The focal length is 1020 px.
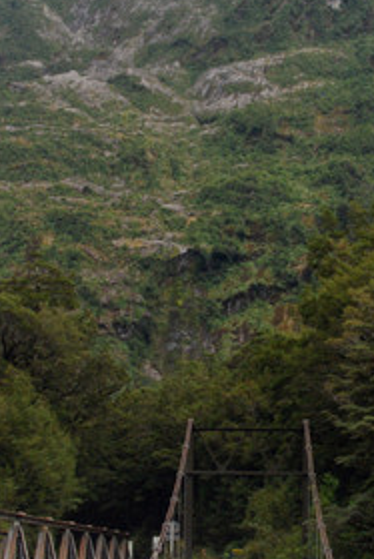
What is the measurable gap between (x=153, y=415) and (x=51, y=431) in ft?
51.0

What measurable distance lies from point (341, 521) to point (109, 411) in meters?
30.4

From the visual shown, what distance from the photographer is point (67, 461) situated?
44.7 m

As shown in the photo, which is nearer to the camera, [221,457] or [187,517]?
[187,517]

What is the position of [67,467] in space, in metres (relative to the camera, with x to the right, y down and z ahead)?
(-5.17, 8.17, 44.48)

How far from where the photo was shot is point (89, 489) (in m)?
54.6

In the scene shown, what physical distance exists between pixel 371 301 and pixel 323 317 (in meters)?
11.3

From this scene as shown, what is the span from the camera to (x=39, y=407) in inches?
1772

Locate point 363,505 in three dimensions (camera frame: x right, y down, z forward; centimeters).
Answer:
(522, 672, 2980)

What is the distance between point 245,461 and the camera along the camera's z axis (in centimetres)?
5112

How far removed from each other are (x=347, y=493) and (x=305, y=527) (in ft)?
14.0

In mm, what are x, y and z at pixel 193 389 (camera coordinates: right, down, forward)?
(397, 6870, 63326)

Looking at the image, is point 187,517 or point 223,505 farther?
point 223,505

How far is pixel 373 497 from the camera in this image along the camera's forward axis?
96.6 feet

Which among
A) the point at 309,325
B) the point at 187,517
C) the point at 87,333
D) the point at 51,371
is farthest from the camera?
the point at 87,333

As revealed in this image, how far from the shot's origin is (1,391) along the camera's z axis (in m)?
46.4

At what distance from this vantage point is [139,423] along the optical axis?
194 feet

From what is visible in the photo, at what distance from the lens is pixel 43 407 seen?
45617mm

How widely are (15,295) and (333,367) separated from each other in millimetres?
23368

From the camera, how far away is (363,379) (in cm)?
2983

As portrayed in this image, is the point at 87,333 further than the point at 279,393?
Yes

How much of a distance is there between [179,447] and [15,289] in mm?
12832

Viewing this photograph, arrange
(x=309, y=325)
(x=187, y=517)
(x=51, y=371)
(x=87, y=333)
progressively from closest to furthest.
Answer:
(x=187, y=517) < (x=309, y=325) < (x=51, y=371) < (x=87, y=333)
